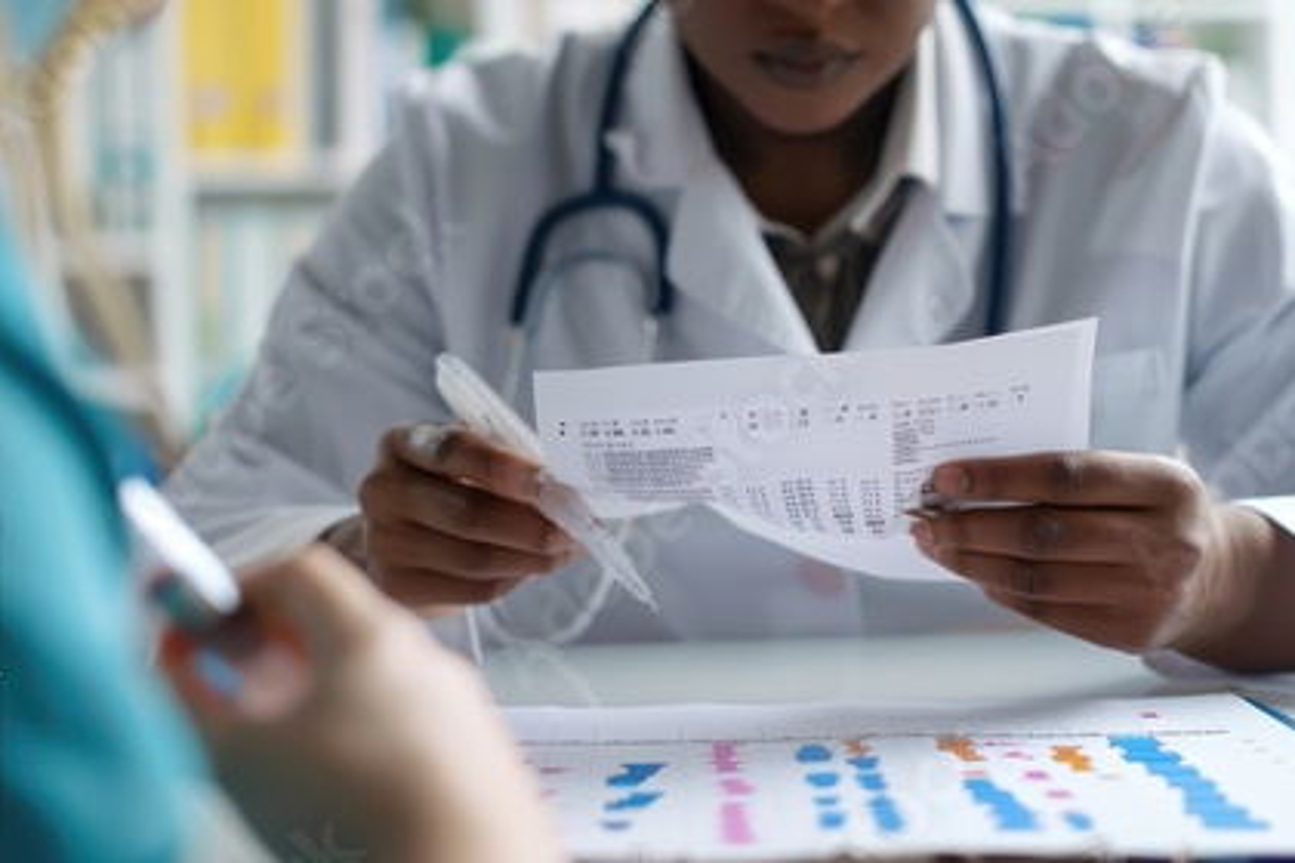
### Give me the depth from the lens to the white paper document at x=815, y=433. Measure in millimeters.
1005 millimetres

